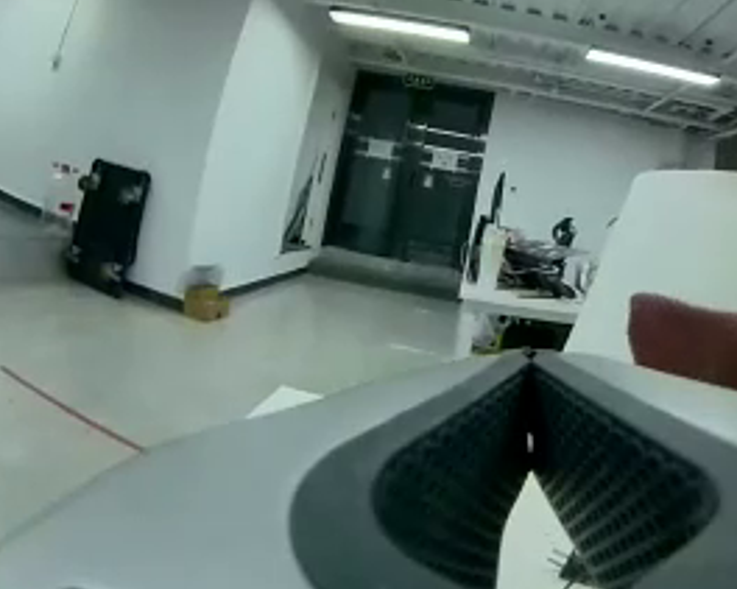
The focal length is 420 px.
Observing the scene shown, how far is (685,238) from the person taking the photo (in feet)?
0.535

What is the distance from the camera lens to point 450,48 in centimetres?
359.3

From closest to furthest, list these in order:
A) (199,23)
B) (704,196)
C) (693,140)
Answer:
(704,196)
(199,23)
(693,140)

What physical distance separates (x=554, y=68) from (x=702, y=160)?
2.073 metres

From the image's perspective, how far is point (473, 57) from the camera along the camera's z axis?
356.9 cm

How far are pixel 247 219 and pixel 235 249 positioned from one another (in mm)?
258

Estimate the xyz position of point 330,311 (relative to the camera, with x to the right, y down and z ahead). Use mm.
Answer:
(-305, 137, 3673)

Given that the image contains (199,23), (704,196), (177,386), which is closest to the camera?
(704,196)

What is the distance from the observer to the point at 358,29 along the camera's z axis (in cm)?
363.4

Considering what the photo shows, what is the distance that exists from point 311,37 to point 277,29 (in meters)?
0.574

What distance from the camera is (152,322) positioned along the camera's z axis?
9.243 ft

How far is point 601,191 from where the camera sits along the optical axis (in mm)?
3805

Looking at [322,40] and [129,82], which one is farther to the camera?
[322,40]

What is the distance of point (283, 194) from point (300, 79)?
104.5 cm

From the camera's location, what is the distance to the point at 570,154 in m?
3.806

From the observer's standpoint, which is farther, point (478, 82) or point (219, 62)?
point (478, 82)

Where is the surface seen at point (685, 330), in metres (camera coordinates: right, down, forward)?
(0.102, 0.019, 0.119)

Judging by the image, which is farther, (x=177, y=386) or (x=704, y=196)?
(x=177, y=386)

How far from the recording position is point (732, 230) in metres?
0.143

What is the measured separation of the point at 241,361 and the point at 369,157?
2652mm

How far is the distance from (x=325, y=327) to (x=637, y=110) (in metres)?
3.590

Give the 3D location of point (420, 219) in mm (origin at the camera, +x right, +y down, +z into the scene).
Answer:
(514, -765, 4396)

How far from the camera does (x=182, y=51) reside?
2786 mm
